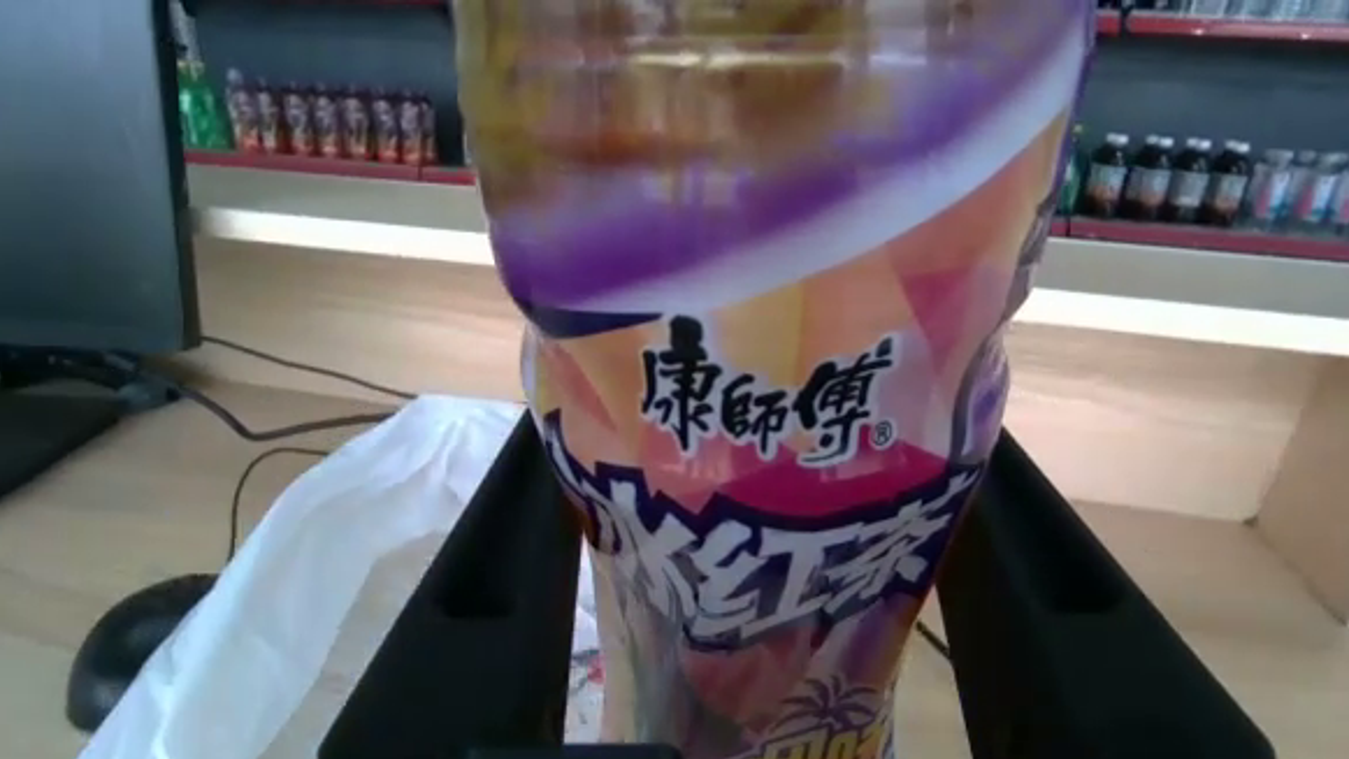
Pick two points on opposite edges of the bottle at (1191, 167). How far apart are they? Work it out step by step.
Actual size: about 17.4 cm
Opposite edges: (1178, 221), (1199, 138)
Apparent size = sqrt((1199 - 1178)^2 + (221 - 138)^2) = 86 px
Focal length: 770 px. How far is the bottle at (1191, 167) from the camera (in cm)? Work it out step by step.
Depth = focal length * actual size / apparent size = 770 * 17.4 / 86 = 155.8 cm
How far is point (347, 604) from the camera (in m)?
0.356
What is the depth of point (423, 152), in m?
1.789
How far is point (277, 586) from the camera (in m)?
0.298
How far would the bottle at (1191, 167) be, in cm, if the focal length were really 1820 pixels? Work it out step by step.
Depth = focal length * actual size / apparent size = 1820 * 17.4 / 86 = 368.2 cm
